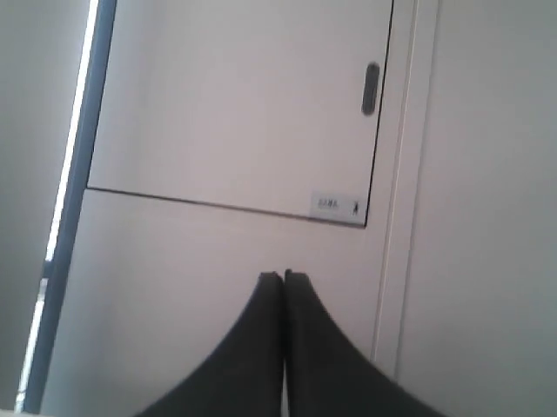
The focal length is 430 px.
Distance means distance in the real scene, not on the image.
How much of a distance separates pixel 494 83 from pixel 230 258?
85.6cm

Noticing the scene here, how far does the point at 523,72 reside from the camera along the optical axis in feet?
3.87

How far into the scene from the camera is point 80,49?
1142mm

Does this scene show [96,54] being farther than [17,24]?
Yes

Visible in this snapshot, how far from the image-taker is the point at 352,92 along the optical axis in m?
1.16

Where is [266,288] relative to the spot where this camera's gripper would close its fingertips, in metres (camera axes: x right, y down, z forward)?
(-0.004, -0.007, -0.014)

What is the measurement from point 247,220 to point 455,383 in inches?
26.06

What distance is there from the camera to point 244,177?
1.13 meters

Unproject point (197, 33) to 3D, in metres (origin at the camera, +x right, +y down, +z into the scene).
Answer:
(-0.216, -0.427, 1.178)

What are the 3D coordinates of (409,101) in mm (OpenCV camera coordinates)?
(360, -239, 1167)

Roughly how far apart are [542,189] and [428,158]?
308 mm

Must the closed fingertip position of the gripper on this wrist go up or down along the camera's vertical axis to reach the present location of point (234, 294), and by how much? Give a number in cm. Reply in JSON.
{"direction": "down", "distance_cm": 23.9}

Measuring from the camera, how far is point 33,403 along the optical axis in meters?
1.06

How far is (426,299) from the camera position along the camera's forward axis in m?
1.11

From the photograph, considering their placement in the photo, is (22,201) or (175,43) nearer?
(22,201)

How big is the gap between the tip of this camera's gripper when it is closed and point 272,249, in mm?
1006

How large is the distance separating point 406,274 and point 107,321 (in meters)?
0.77

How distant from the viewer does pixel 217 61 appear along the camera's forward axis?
1.17 metres

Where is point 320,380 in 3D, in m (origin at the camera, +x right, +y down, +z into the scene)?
(0.007, 0.030, 0.068)

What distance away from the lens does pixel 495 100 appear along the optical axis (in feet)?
3.85

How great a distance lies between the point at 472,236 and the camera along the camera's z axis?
1133 mm

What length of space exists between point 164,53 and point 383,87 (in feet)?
1.98

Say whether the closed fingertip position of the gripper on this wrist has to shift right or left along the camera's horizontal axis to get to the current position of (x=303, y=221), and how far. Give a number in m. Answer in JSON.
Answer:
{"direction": "right", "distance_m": 0.068}

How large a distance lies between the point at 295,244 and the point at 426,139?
45.3 cm
